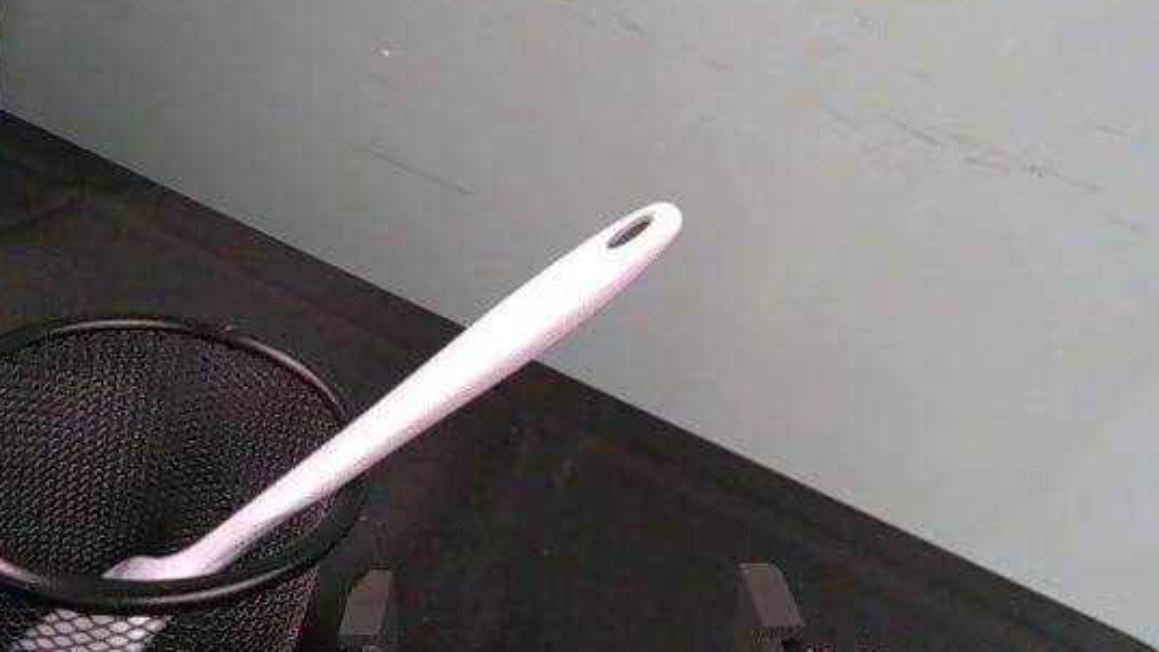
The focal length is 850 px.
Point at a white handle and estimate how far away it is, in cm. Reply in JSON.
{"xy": [603, 264], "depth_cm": 16.1}
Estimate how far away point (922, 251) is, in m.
0.65
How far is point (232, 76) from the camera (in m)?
0.79
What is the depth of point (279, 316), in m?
0.41
